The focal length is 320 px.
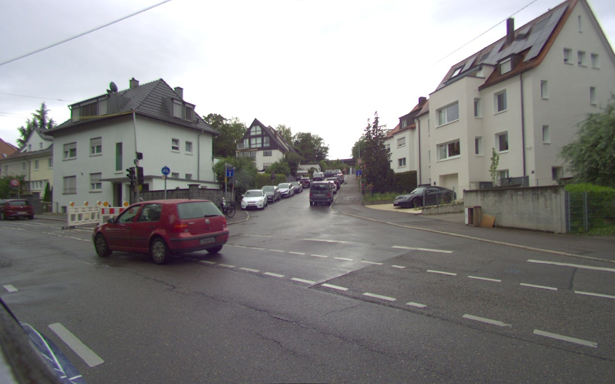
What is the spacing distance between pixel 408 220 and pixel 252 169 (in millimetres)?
18048

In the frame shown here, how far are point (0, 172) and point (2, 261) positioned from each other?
56.8 meters

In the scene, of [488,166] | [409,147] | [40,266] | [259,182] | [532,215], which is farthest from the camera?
[409,147]

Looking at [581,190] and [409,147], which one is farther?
[409,147]

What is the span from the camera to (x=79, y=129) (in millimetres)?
28122

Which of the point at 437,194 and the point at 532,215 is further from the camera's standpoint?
the point at 437,194

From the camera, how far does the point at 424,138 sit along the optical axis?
32.1 metres

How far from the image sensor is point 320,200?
27.3 m

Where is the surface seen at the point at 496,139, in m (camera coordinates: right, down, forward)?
(14.71, -3.82, 24.23)

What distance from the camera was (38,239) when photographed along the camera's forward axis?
40.0 ft

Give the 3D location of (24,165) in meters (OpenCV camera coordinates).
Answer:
(-39.73, -3.54, 45.68)

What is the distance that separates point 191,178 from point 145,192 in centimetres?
944

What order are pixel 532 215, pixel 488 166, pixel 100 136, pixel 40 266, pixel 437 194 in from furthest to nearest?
pixel 100 136
pixel 488 166
pixel 437 194
pixel 532 215
pixel 40 266

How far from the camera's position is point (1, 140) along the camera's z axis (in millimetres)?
57199

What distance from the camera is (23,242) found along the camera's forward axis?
442 inches

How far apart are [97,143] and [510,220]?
2950 cm

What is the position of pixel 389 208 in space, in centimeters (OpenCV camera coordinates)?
(612, 124, 2260)

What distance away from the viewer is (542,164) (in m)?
21.3

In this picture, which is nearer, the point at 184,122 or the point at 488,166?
the point at 488,166

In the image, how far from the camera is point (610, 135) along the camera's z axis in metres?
11.1

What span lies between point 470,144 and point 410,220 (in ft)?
43.4

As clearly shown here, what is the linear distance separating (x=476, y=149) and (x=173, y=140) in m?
24.8

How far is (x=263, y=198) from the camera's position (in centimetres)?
2546
